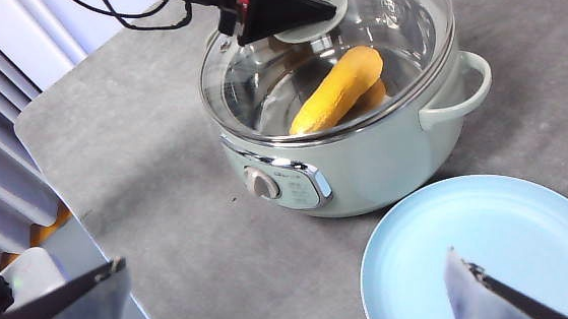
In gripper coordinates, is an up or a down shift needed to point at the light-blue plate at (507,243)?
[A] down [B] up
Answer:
A
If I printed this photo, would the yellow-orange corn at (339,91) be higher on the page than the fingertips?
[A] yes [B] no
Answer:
A
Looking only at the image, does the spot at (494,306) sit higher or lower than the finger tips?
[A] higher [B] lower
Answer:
B
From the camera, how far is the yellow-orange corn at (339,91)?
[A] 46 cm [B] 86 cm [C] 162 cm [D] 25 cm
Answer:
A
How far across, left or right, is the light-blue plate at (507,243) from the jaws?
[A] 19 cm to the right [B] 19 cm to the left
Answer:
A
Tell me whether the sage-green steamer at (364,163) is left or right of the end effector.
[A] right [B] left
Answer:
A
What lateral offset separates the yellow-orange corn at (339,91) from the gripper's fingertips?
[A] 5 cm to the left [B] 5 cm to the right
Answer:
B
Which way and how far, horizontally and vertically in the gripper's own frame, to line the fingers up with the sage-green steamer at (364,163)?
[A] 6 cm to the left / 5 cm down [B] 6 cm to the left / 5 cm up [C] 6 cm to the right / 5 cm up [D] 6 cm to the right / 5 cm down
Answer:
D
